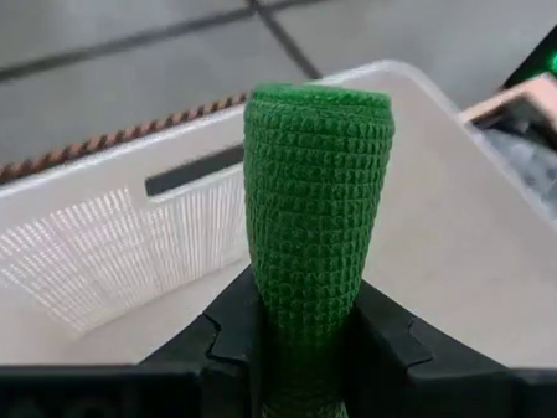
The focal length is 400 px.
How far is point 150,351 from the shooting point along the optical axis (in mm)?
346

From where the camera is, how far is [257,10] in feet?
6.513

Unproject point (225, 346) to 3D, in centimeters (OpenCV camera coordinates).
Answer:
(-0.8, 2.2, 6.3)

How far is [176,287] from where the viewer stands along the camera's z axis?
14.25 inches

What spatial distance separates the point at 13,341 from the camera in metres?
0.206

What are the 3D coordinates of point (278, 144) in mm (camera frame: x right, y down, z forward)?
(0, -12, 74)

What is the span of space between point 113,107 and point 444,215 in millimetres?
1513

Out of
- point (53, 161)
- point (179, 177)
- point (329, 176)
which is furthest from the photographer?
point (53, 161)

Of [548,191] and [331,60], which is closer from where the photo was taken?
[548,191]

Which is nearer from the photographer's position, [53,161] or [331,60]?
[53,161]

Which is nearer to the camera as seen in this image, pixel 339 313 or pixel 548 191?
pixel 339 313

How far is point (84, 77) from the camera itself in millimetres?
1581

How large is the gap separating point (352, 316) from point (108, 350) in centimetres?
32.0

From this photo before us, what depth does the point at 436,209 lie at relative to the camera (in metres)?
0.295

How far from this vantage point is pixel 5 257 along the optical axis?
0.197 m

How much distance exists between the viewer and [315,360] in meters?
0.083

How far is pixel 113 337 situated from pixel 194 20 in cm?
182.9

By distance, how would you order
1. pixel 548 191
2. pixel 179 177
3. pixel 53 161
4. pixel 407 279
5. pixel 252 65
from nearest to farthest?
pixel 179 177, pixel 407 279, pixel 548 191, pixel 53 161, pixel 252 65

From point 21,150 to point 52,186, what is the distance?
4.718 ft

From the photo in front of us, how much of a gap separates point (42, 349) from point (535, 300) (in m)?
0.313

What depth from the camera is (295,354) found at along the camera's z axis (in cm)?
8.2

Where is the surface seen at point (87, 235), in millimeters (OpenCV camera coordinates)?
(-109, 15, 226)
